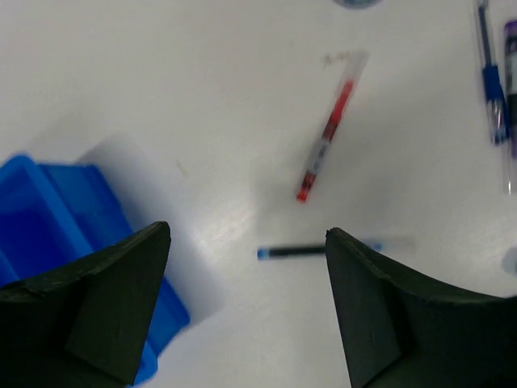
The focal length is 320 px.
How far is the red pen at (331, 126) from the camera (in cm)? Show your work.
Actual size ≈ 14.3 cm
Edges: (304, 202), (360, 50)
Size in pixels = √((360 − 304)² + (202 − 50)²) = 162 px
Distance = focal length × actual size / size in pixels = 320 × 14.3 / 162 = 28.2 cm
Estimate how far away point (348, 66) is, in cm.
28.1
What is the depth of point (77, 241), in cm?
23.9
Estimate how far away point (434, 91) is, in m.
0.271
